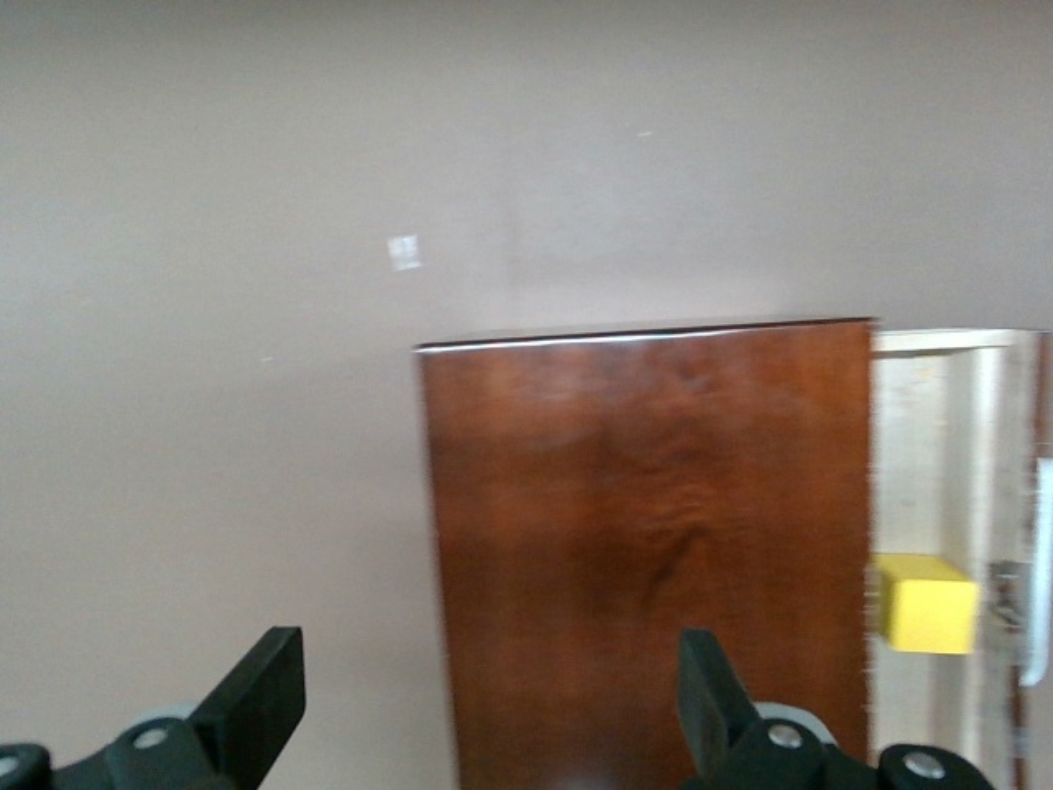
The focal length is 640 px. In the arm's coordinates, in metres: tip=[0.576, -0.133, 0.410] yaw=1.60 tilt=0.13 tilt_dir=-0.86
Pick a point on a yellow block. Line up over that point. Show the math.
Yellow block: at (930, 599)
Spot straight below the gripper: (549, 450)
Offset right in the image: about 0.239 m
Offset up in the image: about -0.108 m
Image right, in the arm's axes = (cos(yaw), sin(yaw)) = (cos(1.60), sin(1.60)) = (-0.029, 1.000)
Image up, in the arm's axes = (-sin(yaw), cos(yaw)) = (-1.000, -0.029)
Move = offset right * image right + offset up * image up = 0.239 * (-0.029, 1.000) + (-0.108) * (-1.000, -0.029) = (0.101, 0.242) m
Goal = tip + move = (0.576, -0.133) + (0.101, 0.242) = (0.677, 0.109) m
Length of the move = sqrt(0.101^2 + 0.242^2) = 0.262 m
Lined up before moving (within 0.02 m)? 0.262 >= 0.02, so no
